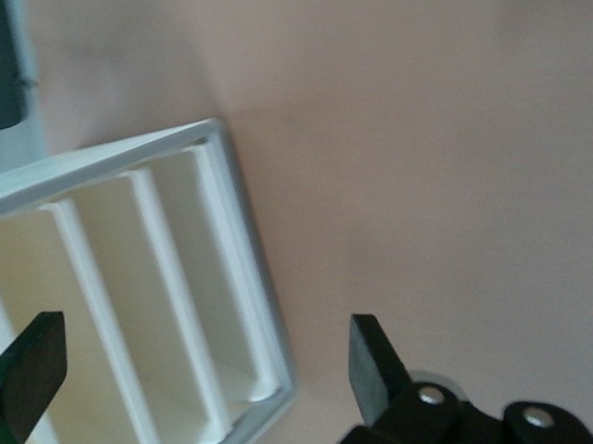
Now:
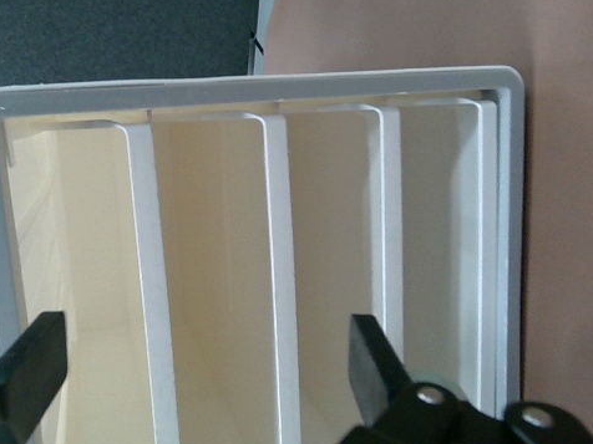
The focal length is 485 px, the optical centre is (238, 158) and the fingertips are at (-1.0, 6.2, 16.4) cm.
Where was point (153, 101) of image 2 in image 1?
out of view
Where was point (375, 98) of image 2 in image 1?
[130, 166]
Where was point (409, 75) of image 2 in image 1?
[147, 144]
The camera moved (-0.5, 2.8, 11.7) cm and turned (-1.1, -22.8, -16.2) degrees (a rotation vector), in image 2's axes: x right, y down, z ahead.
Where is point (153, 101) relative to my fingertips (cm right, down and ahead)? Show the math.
Same point in image 1: out of view, so can't triangulate
Depth by eye: about 20.9 cm
Right of the camera = (x - centre x) * depth / focal length = (153 - 238) * 20.9 / 485 = -3.7 cm
Down from the camera = (y - centre y) * depth / focal length = (101 - 158) * 20.9 / 485 = -2.5 cm
From the fingertips = (right, down, depth) - fingertips = (-3.7, -2.5, 20.9) - (-1.0, 6.2, 16.4) = (-2.7, -8.7, 4.5) cm
Between the fingers? no
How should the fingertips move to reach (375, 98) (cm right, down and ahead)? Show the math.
Same point in image 1: (130, 166)
Lens distortion: small
Corrected for the turn = (130, 166) rotated by (1.1, 22.8, 16.2) degrees = (326, 154)
Parallax in y = 154 - 98 = 56 px
Pixels from centre = 154 - 158 = -4 px
Depth = (focal length * move down - pixels from centre * move ahead) / parallax = (485 * 2.8 - (-4) * 11.7) / 56 = (1358 - (-46.8)) / 56 = 1404.8 / 56 = 25.1 cm
Right of the camera = (x - centre x) * depth / focal length = (375 - 238) * 25.1 / 485 = 7.1 cm
Down from the camera = (y - centre y) * depth / focal length = (98 - 158) * 25.1 / 485 = -3.1 cm
From the fingertips = (right, down, depth) - fingertips = (7.1, -3.1, 25.1) - (-1.0, 6.2, 16.4) = (8.1, -9.3, 8.7) cm
Between the fingers? no
